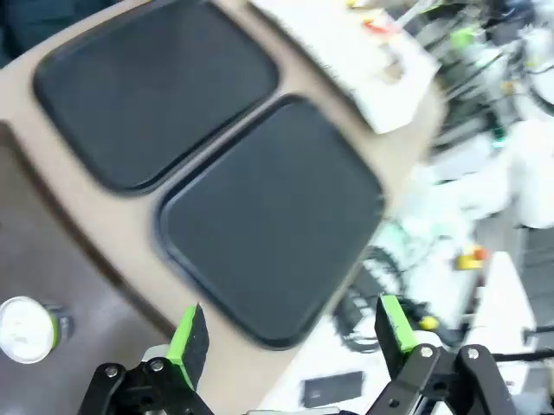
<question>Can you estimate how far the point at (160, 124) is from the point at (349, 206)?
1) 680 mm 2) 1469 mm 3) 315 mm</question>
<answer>3) 315 mm</answer>
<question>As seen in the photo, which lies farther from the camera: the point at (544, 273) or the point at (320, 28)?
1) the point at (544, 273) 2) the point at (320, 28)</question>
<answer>1) the point at (544, 273)</answer>
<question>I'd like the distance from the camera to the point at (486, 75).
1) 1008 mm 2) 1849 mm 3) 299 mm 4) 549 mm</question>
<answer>2) 1849 mm</answer>
